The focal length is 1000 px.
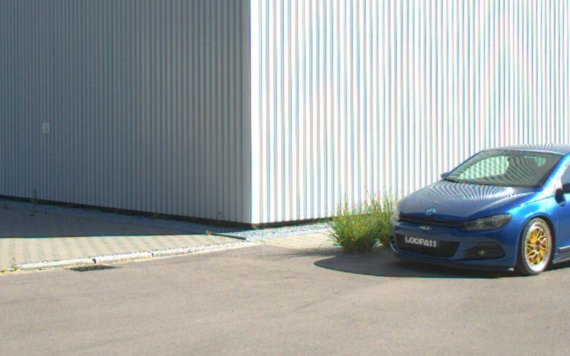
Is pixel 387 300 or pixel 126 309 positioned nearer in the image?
pixel 126 309

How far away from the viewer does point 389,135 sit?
16.6 m

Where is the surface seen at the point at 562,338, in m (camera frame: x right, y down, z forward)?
(2.16, 1.20, 7.95)

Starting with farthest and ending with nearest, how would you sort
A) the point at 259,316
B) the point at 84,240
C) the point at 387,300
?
the point at 84,240, the point at 387,300, the point at 259,316

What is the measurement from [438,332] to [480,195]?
377 cm

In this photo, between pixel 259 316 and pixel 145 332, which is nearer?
pixel 145 332

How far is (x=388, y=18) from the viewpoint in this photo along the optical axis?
16570 millimetres

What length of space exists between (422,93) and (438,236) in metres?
6.35

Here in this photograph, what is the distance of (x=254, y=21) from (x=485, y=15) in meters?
5.55

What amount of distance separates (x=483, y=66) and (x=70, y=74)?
764 cm

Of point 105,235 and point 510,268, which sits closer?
point 510,268

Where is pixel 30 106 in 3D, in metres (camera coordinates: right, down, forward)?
(-5.09, -1.36, 19.85)

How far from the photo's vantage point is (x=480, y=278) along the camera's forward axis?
1105 centimetres

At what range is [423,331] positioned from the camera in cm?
808

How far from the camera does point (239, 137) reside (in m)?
14.9

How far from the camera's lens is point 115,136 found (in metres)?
17.6

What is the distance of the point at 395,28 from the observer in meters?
16.7

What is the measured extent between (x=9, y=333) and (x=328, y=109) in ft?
29.0

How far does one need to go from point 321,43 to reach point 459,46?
11.0ft

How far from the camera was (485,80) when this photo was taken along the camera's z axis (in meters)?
18.4

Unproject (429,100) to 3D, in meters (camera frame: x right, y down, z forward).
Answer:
(2.50, -1.27, 17.34)

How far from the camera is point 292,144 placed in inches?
602

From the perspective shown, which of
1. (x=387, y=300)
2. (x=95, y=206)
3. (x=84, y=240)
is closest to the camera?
(x=387, y=300)
